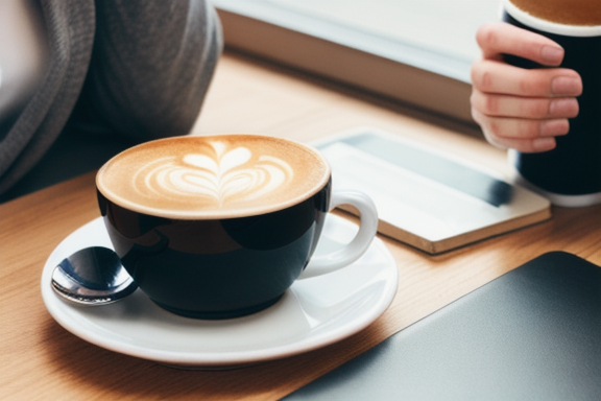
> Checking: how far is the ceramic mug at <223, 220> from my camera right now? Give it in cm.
Approx. 46.3 cm.
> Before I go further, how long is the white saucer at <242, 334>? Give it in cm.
Approx. 15.0 cm.
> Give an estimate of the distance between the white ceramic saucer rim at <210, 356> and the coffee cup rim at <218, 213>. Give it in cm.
Approx. 6.0 cm.
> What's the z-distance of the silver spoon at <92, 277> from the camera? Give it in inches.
Approx. 20.1 in.
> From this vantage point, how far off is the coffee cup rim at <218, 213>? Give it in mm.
Approx. 465 mm.
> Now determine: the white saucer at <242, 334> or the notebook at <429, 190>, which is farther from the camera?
The notebook.
